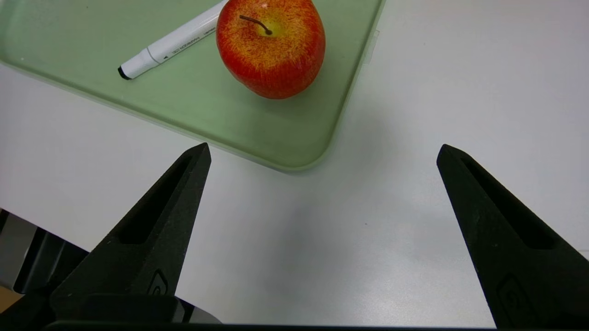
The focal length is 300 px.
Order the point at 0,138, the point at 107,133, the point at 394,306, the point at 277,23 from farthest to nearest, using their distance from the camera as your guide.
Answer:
the point at 0,138 > the point at 107,133 > the point at 394,306 > the point at 277,23

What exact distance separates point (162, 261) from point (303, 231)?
7.22 inches

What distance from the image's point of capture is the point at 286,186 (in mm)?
259

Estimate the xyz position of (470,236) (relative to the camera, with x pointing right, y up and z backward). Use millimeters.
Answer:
(54, -22, -93)

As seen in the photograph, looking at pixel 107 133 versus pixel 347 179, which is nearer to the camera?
pixel 347 179

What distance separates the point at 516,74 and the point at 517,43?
0.03 meters

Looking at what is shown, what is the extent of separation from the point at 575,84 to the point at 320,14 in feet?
0.68

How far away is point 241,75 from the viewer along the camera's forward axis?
20.7 centimetres

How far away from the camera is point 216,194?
0.884 ft

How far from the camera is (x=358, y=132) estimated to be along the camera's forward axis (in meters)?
0.25

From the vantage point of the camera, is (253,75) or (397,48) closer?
(253,75)

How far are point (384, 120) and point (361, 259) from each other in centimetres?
11.7

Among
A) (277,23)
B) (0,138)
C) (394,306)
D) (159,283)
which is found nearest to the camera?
(159,283)

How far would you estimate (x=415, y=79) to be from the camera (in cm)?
24.7

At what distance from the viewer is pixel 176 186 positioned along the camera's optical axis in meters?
0.09

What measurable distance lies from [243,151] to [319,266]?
11.6 cm

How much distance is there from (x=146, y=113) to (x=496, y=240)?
29.5cm

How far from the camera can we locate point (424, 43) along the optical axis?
0.812ft

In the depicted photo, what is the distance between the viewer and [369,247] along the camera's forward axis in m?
0.24

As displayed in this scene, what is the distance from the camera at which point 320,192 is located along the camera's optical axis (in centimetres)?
25.3

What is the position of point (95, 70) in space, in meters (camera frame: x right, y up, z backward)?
(-0.204, 0.098, -0.300)

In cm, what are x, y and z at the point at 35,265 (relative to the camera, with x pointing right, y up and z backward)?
(-37.6, -14.2, -42.5)

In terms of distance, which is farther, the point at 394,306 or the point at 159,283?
the point at 394,306
